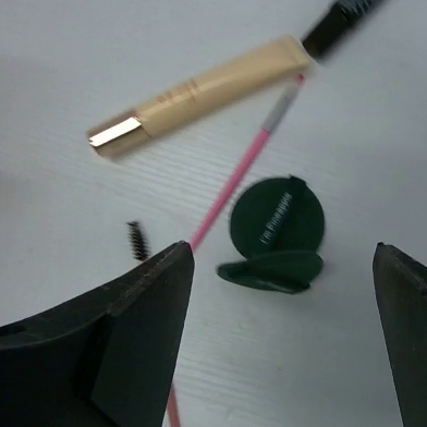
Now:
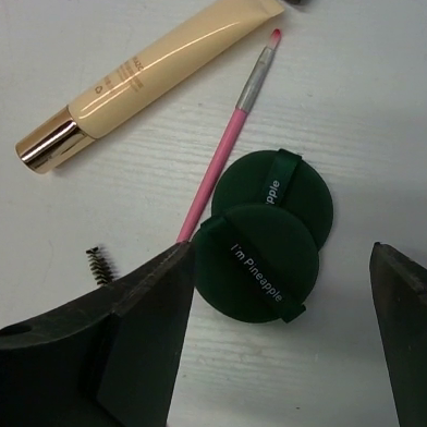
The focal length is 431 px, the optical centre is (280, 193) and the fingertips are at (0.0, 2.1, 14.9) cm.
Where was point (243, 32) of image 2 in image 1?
[276, 72]
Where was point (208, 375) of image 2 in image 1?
[210, 335]
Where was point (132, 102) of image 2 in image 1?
[183, 113]
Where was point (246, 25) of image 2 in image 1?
[280, 69]
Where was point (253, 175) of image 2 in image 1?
[268, 187]
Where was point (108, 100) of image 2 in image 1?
[166, 108]
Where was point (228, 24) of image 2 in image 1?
[267, 66]
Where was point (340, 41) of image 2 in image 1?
[347, 91]
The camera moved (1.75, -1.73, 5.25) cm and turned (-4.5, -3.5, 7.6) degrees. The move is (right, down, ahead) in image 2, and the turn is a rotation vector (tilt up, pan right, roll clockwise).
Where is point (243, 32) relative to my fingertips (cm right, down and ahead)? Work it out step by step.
Match in image 1: (276, 72)
Lens distortion: small
Without the rotation = (276, 72) rotated by (4.5, 3.5, -7.6) degrees = (284, 35)
Shift in x = 284 − 243 = 41 px
Pixels from centre = 284 − 280 = 4 px
Depth = (focal length × move right − pixels from centre × move ahead) / shift = (431 × 1.75 − 4 × 5.25) / 41 = (754.25 − 21) / 41 = 733.25 / 41 = 17.9 cm
Right of the camera = (x − centre x) × depth / focal length = (243 − 280) × 17.9 / 431 = -1.5 cm
Down from the camera = (y − centre y) × depth / focal length = (32 − 193) × 17.9 / 431 = -6.7 cm
Offset = (right, down, depth) − fingertips = (-1.5, -6.7, 17.9) − (0.0, 2.1, 14.9) = (-1.5, -8.8, 3.0) cm
Between the fingers? no
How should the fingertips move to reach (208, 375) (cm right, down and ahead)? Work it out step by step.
Match in image 1: (210, 335)
Lens distortion: small
Without the rotation = (210, 335) rotated by (4.5, 3.5, -7.6) degrees = (255, 304)
Shift in y = 304 − 375 = -71 px
Pixels from centre = 304 − 193 = 111 px
Depth = (focal length × move down − pixels from centre × move ahead) / shift = (431 × (-1.73) − 111 × 5.25) / (-71) = (-745.63 − 582.75) / (-71) = -1328.38 / (-71) = 18.7 cm
Right of the camera = (x − centre x) × depth / focal length = (208 − 280) × 18.7 / 431 = -3.1 cm
Down from the camera = (y − centre y) × depth / focal length = (375 − 193) × 18.7 / 431 = 7.9 cm
Offset = (right, down, depth) − fingertips = (-3.1, 7.9, 18.7) − (0.0, 2.1, 14.9) = (-3.1, 5.8, 3.8) cm
Between the fingers? no
